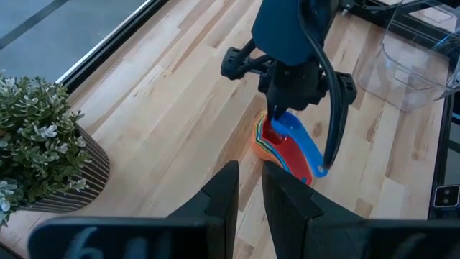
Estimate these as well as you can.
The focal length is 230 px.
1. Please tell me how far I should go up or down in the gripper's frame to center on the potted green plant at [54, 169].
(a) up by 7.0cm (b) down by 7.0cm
b
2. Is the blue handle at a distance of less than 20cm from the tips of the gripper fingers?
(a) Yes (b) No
b
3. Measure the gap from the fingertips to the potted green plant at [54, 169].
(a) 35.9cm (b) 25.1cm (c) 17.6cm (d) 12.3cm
b
